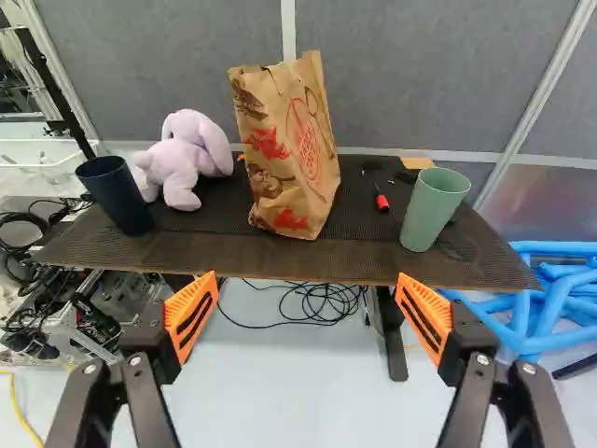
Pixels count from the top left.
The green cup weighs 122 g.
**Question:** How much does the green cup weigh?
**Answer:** 122 g

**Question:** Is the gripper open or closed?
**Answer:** The gripper is open.

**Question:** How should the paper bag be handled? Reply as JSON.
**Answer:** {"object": "paper bag", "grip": "gentle pinch near the upper part", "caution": "avoid crushing or tearing it, and keep it upright in case it has contents"}

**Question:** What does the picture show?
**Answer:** A gripper with orange fingertips faces a dark table holding a light purple plush toy, a printed brown paper bag, a dark cup, a green cup and a small red item.

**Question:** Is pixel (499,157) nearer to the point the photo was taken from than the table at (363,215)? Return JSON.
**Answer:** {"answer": false}

